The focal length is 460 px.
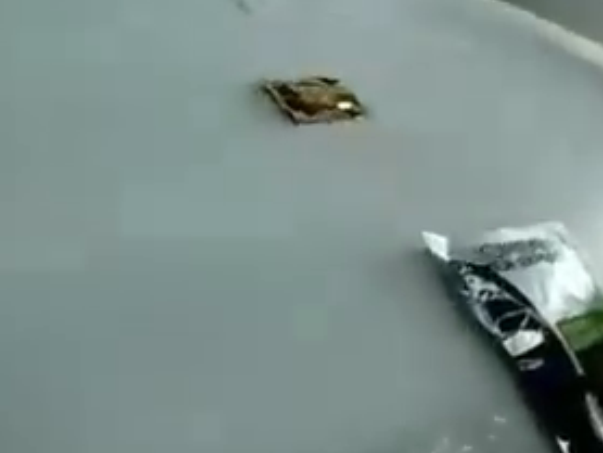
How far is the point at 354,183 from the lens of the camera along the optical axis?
0.799ft

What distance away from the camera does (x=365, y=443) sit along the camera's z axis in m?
0.136

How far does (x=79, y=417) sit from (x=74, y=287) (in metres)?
0.055

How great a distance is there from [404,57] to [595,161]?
208mm

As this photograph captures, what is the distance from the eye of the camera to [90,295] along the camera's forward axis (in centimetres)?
16.5

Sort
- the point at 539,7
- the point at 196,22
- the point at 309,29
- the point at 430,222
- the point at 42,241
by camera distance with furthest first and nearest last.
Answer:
the point at 539,7
the point at 309,29
the point at 196,22
the point at 430,222
the point at 42,241

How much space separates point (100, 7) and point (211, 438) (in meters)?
0.473

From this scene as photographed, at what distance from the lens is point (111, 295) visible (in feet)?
0.546

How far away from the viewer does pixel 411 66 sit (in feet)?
1.351

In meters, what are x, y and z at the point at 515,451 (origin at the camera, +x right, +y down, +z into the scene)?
(0.076, 0.080, 0.138)

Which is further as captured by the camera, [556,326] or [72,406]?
[556,326]

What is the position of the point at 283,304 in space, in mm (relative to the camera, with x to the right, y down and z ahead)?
(-7, 30, 175)

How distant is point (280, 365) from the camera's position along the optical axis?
0.155 m

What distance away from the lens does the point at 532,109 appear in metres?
0.417

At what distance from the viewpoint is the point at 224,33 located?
38.9 cm

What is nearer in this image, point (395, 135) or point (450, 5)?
point (395, 135)

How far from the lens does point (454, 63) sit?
45.6cm

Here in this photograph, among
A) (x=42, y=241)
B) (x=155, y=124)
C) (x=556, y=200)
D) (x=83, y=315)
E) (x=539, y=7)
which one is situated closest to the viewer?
(x=83, y=315)

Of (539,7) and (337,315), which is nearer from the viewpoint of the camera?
(337,315)

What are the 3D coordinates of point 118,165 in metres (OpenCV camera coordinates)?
(-0.096, -0.035, 0.226)

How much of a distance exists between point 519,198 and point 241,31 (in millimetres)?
285

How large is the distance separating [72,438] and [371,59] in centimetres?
37.5

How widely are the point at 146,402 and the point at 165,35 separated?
331 millimetres
